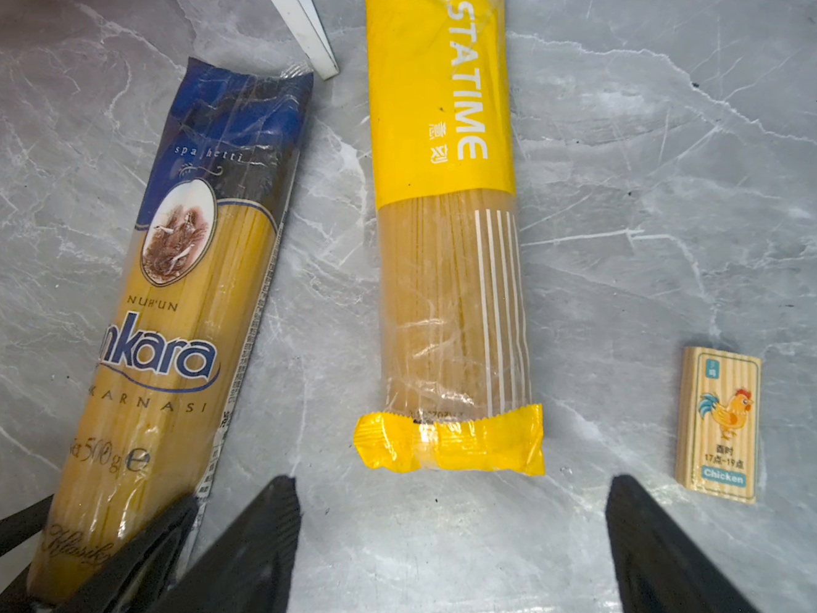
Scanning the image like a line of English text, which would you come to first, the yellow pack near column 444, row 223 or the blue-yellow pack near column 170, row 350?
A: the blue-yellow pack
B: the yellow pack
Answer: A
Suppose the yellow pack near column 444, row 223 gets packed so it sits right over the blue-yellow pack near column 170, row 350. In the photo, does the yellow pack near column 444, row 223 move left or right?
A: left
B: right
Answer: A
